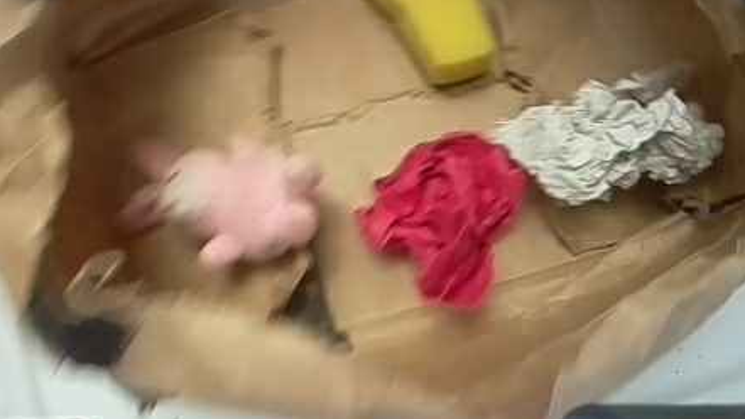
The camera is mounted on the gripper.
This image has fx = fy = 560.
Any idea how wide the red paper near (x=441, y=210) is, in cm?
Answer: That'd be about 5.3 centimeters.
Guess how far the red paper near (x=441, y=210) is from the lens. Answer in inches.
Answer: I'd say 8.1 inches.
